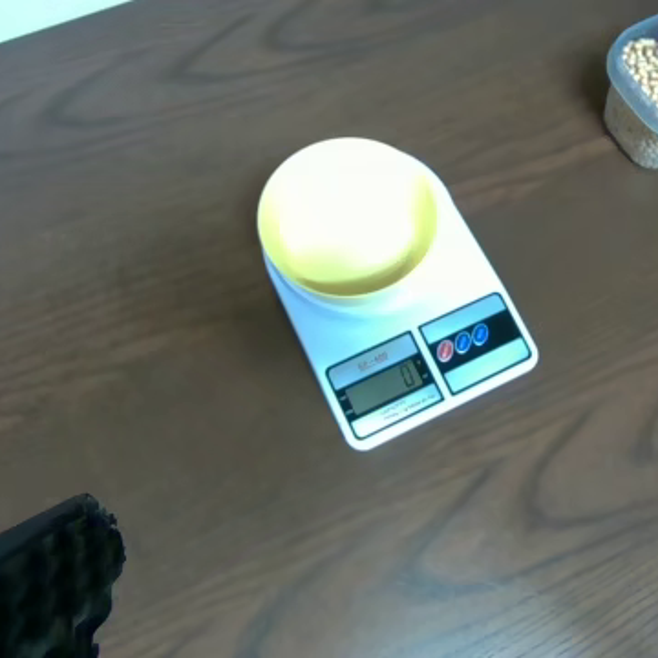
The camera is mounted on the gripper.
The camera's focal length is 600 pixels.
To fit around the pale yellow bowl, the fingers should spread 11.8 cm.
The depth of the pale yellow bowl is 43.5 cm.
The image puts the white scale at a depth of 42.4 cm.
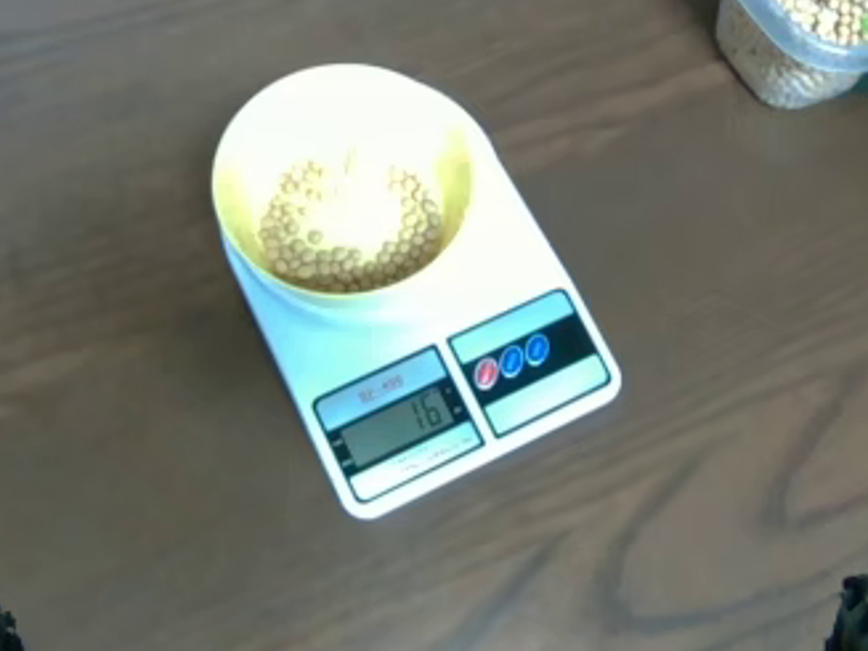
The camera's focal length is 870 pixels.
To fit around the white scale, the fingers should spread 14.9 cm.
The depth of the white scale is 42.5 cm.
The image puts the pale yellow bowl at a depth of 42.4 cm.
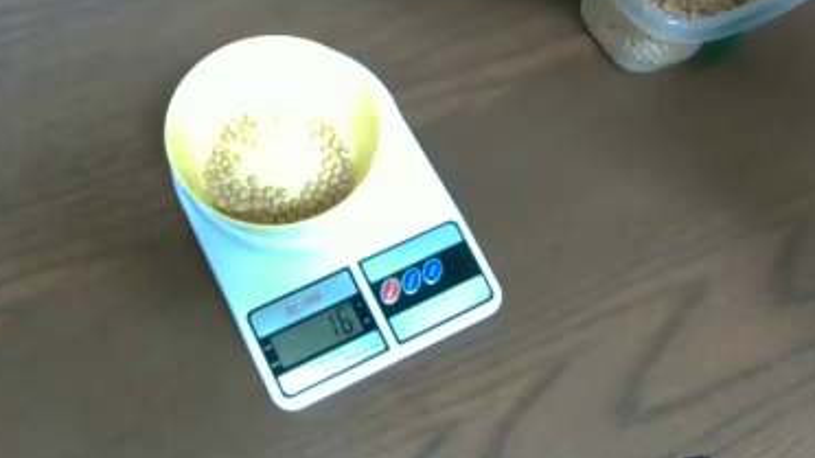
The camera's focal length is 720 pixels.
The depth of the pale yellow bowl is 42.3 cm.
The image puts the white scale at a depth of 42.4 cm.
